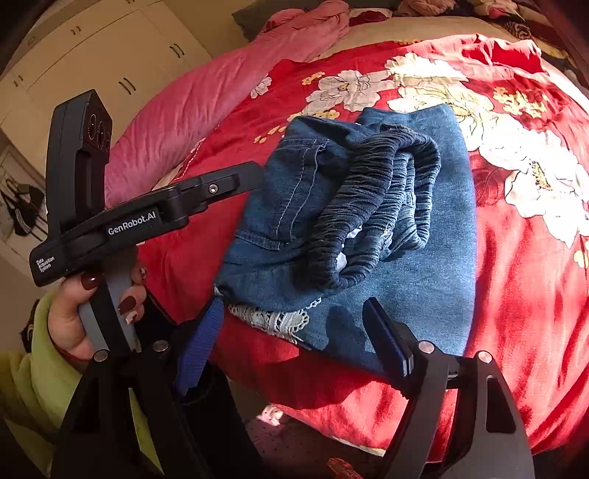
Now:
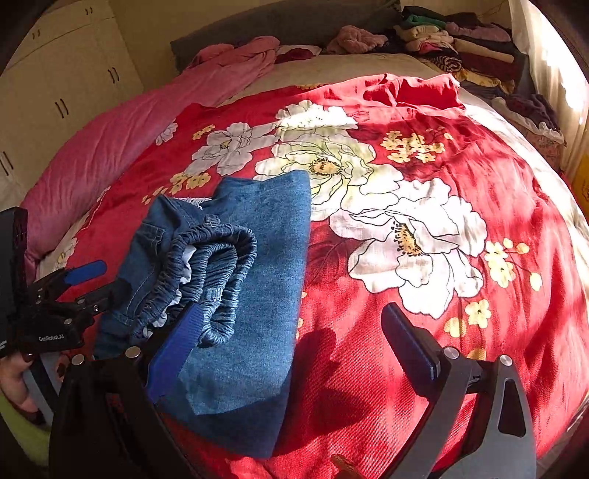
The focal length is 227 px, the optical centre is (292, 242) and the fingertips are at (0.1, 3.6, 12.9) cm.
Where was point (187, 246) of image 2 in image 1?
[396, 149]
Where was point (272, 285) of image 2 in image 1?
[452, 200]
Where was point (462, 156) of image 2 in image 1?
[561, 116]
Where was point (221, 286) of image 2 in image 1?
[412, 192]
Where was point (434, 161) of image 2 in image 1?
[541, 117]
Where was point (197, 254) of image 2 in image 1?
[395, 160]
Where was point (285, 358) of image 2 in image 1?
[473, 270]
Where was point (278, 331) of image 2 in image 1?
[465, 241]
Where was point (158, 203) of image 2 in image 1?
[301, 124]
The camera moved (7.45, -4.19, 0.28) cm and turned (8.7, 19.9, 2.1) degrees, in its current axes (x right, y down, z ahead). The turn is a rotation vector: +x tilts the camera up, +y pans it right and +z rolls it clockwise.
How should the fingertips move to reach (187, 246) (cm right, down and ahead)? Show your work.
Same point in image 1: (396, 149)
Lens distortion: too large to triangulate
Estimated depth: about 13.7 cm
Right of the camera: about -6.8 cm
Down from the camera: about 0.3 cm
Offset = (right, down, depth) - fingertips = (-6.8, 0.3, 13.7) - (0.1, 3.6, 12.9) = (-6.9, -3.3, 0.8) cm
If I closed now, would that point be between the fingertips? no
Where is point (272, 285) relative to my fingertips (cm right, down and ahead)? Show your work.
Same point in image 1: (452, 200)
Lens distortion: too large to triangulate
Estimated depth: about 15.8 cm
Right of the camera = (x - centre x) * depth / focal length = (272 - 292) * 15.8 / 227 = -1.4 cm
Down from the camera = (y - centre y) * depth / focal length = (285 - 242) * 15.8 / 227 = 3.0 cm
Offset = (right, down, depth) - fingertips = (-1.4, 3.0, 15.8) - (0.1, 3.6, 12.9) = (-1.5, -0.6, 2.9) cm
If I closed now, would that point be between the fingertips? no
